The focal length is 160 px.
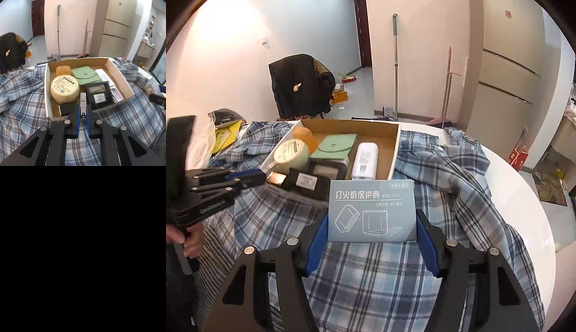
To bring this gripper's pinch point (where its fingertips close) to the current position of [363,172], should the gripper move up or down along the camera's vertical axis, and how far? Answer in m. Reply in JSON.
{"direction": "up", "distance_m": 0.034}

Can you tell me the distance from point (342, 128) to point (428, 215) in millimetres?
244

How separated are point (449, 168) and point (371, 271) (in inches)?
7.43

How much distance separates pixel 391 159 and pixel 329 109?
1548 mm

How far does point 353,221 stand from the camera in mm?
104

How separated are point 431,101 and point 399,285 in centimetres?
164.0

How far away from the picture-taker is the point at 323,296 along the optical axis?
0.482 ft

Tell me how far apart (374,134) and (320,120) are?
12.8cm

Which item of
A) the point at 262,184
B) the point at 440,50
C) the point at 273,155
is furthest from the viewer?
the point at 440,50

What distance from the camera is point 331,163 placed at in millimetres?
243

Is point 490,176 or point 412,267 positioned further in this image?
point 490,176

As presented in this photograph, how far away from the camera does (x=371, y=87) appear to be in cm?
246.0

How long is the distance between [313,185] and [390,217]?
0.150m

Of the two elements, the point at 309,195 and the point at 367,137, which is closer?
the point at 309,195

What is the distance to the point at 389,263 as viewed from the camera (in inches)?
6.91

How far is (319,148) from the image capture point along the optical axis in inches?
11.40

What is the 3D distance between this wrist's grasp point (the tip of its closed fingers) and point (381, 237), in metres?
0.031

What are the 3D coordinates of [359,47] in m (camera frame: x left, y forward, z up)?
(0.291, 3.246, 3.284)

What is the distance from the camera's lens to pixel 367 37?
2.934m

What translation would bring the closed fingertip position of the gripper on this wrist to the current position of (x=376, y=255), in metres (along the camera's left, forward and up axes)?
(-0.007, 0.055, -0.075)

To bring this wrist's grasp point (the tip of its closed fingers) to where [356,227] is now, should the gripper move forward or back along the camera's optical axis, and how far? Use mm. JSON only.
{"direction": "back", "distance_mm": 27}

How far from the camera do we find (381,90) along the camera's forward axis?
5.076ft

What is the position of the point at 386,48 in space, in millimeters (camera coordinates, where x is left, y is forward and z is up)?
(-155, 1167, 1165)

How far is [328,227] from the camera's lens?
10.3 cm

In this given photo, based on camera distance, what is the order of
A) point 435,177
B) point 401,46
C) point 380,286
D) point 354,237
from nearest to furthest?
1. point 354,237
2. point 380,286
3. point 435,177
4. point 401,46

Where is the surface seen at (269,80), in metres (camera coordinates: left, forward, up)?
(1.275, 1.449, 1.144)
